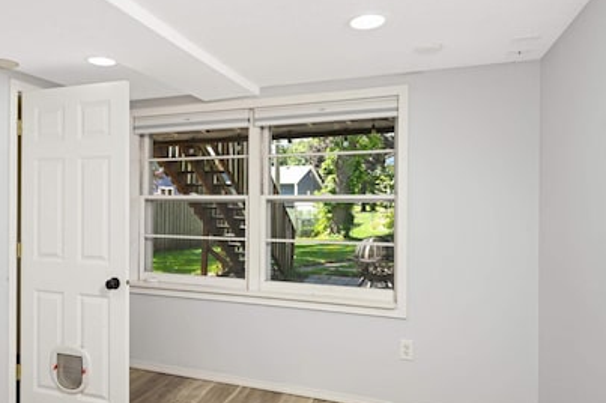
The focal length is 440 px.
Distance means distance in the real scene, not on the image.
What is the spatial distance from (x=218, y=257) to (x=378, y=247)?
1.30 metres

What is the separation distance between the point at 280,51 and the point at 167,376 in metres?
2.62

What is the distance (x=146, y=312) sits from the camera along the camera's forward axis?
3.53 m

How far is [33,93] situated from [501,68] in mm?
2939

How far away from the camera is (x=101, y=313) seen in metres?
2.49

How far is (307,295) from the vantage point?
10.6 ft

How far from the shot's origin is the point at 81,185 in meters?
2.53

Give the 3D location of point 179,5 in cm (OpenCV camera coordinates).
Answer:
(-55, -86, 187)

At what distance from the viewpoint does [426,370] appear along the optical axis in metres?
2.97

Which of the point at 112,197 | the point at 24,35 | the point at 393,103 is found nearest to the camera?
the point at 24,35

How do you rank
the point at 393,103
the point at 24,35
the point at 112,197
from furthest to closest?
the point at 393,103 → the point at 112,197 → the point at 24,35

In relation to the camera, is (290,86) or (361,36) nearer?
(361,36)

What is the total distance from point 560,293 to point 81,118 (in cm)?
284

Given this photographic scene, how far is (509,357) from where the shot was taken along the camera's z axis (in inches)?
113

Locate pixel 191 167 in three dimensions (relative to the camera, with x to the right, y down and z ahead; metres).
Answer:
(-0.97, -0.29, 3.66)

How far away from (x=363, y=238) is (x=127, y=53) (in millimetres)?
1989

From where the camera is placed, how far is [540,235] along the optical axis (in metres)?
2.79

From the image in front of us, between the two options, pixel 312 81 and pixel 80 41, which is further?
pixel 312 81

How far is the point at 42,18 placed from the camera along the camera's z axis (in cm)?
182

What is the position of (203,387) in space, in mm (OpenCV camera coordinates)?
(-763, 1406, 3231)

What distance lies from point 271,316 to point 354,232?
2.87ft

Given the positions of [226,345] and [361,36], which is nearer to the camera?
[361,36]

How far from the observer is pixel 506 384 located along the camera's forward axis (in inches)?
113
